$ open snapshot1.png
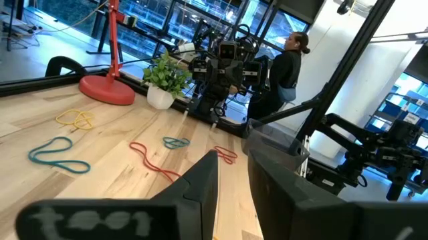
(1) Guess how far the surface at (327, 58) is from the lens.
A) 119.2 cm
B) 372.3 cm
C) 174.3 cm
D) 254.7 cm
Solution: B)
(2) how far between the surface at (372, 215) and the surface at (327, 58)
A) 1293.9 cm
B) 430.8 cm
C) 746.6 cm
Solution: B)
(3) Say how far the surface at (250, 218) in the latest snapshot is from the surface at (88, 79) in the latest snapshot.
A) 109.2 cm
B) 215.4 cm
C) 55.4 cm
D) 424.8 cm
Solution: C)
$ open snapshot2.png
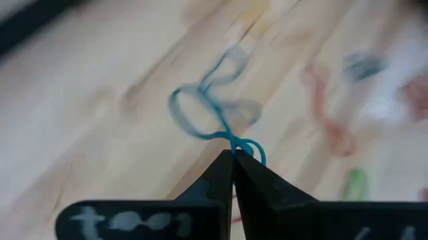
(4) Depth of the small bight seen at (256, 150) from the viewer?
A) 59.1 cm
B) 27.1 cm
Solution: B)
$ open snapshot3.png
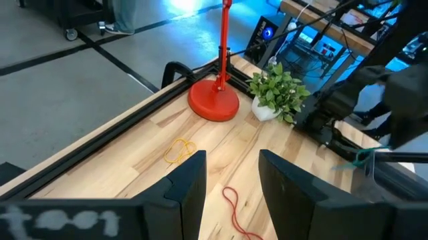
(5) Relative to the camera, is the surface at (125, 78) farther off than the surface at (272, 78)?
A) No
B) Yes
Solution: B)
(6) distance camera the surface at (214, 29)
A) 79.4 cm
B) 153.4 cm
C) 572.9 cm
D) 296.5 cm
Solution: D)
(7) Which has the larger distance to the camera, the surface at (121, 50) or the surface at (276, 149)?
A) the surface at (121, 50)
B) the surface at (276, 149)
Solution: A)
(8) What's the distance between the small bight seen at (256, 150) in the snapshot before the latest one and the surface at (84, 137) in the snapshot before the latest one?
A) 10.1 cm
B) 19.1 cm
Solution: B)
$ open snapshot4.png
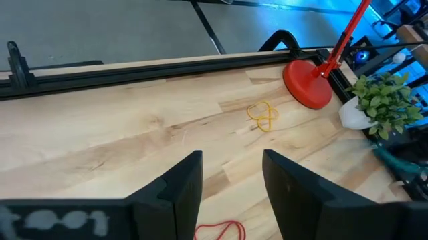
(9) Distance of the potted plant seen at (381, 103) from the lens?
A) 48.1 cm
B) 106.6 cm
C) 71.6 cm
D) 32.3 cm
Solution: A)
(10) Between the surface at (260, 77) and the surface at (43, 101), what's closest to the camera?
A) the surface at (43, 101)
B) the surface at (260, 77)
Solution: A)
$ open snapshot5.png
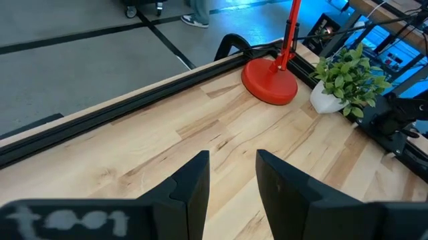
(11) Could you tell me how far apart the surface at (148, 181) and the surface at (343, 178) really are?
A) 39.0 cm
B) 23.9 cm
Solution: A)
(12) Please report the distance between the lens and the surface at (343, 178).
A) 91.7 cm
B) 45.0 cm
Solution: B)
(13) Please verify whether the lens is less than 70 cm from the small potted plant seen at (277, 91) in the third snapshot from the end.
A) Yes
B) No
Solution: A)
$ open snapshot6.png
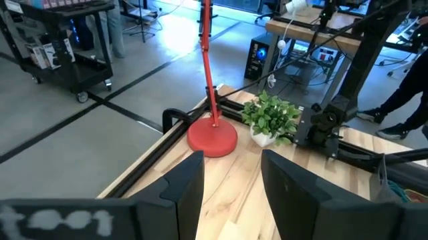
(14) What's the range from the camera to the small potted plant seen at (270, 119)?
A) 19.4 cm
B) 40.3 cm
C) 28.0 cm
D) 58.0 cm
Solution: D)
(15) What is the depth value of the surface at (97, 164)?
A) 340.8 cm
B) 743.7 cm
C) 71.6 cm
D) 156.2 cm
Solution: D)
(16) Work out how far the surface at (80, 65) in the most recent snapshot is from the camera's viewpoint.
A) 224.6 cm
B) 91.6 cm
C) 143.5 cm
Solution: A)
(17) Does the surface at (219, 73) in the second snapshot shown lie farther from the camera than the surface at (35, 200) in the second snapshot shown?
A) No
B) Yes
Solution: B)
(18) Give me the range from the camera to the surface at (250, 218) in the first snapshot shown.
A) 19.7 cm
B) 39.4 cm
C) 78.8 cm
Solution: B)
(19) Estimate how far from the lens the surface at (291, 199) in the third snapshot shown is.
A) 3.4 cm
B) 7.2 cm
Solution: B)
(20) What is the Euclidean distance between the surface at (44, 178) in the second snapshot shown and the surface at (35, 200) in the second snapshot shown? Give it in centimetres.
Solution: 2.0 cm
